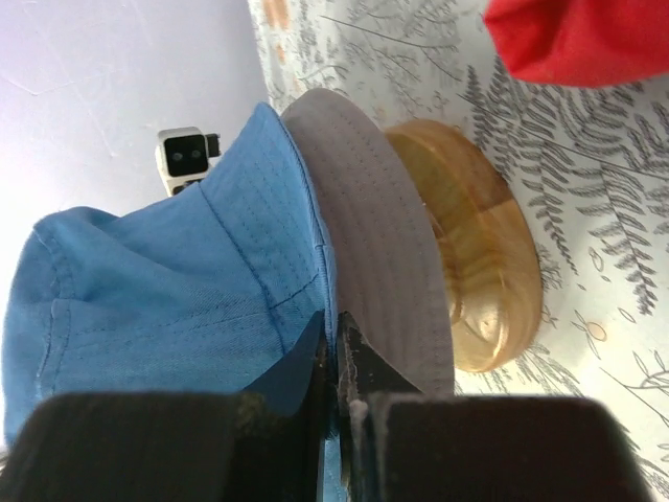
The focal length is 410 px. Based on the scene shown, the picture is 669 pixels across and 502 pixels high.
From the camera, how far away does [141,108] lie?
53.0 cm

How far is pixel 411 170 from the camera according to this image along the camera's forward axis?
8.39 inches

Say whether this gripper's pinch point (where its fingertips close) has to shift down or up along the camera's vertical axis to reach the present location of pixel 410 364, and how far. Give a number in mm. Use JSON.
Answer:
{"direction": "down", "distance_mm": 21}

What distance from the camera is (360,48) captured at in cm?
25.8

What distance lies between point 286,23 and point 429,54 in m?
0.21

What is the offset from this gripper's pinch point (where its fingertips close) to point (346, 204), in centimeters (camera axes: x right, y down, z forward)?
(0.4, -3.8, 0.3)

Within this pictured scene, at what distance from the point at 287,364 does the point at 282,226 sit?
82 millimetres

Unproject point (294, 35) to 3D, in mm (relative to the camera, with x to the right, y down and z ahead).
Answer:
(-38, -193, 355)

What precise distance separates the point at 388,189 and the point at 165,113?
1.620 feet

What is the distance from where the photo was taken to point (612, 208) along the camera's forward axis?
0.462 feet

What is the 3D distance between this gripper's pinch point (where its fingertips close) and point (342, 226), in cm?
2.9

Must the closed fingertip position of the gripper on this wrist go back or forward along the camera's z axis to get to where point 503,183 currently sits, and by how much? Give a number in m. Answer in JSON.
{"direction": "forward", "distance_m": 0.034}

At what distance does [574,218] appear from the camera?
157mm

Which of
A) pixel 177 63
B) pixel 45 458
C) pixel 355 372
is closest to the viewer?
pixel 45 458

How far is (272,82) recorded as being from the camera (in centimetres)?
48.1

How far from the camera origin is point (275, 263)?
0.533 feet

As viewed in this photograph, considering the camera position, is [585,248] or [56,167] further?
[56,167]

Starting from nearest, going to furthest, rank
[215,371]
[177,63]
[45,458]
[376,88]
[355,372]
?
[45,458]
[355,372]
[215,371]
[376,88]
[177,63]

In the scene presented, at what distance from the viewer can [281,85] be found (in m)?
0.45

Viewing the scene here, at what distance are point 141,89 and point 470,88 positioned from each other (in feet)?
1.56

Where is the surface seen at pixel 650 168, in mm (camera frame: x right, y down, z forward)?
(95, -27, 124)

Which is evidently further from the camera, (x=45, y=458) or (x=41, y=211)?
(x=41, y=211)

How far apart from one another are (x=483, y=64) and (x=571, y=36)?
0.07 meters

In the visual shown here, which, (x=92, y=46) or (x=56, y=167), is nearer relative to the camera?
(x=92, y=46)

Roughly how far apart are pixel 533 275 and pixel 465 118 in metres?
0.08

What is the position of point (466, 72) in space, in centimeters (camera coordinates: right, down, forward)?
(5.7, -8.1, 18.0)

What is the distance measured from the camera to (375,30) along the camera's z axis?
23.4 centimetres
